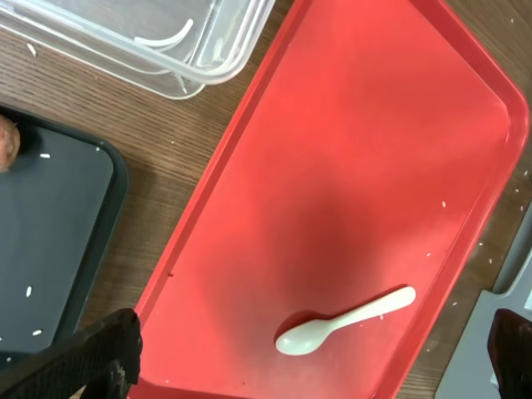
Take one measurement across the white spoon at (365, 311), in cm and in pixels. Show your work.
Real size ≈ 15.6 cm
Edge pixels: (278, 350), (414, 291)
Apparent size = √((414 − 278)² + (350 − 291)²) = 148 px
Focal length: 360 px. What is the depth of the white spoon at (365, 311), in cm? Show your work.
Distance from the camera = focal length × real size / apparent size = 360 × 15.6 / 148 = 37.9 cm
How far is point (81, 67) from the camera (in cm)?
21.9
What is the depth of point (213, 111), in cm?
26.0
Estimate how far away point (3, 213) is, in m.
0.216
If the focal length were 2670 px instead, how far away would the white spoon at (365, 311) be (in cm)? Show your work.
Distance from the camera = focal length × real size / apparent size = 2670 × 15.6 / 148 = 281.4 cm
